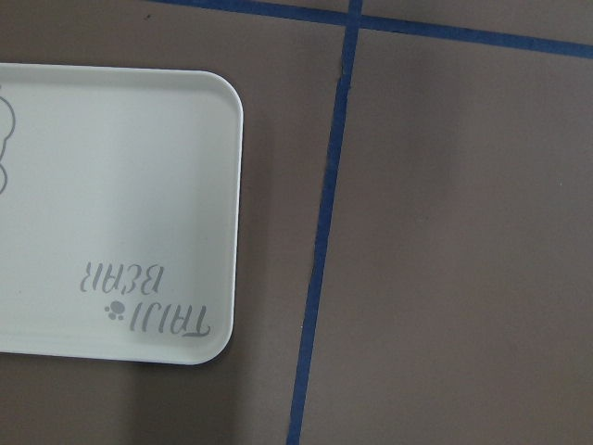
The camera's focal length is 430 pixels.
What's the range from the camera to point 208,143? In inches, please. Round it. Relative to the camera, point 208,143 sits at a depth of 13 in.
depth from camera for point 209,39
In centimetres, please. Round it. Point 209,39 lies at roughly 34 cm from the camera.
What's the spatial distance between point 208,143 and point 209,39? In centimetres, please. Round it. As the crow flies, point 208,143 to point 209,39 is 8 cm.
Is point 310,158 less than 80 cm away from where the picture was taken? Yes.
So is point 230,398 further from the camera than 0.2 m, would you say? Yes.
